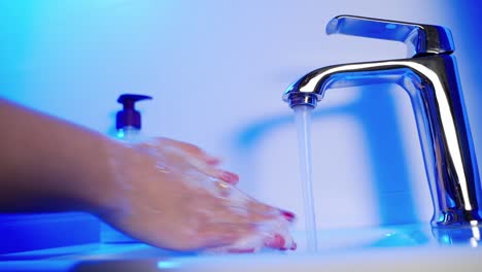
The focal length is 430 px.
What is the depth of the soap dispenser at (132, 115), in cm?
56.5
